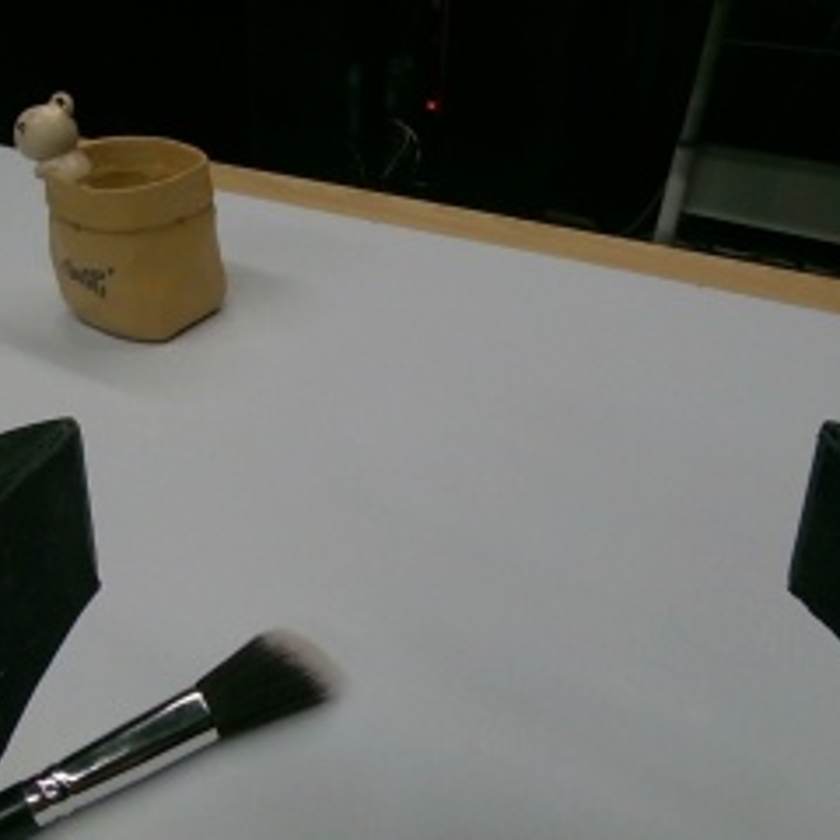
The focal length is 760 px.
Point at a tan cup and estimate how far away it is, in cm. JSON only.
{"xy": [134, 246], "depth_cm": 33.5}
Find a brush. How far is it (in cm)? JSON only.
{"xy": [274, 680], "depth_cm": 20.6}
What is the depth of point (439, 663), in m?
0.219
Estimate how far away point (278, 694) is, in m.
0.204
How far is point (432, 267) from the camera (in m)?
0.430
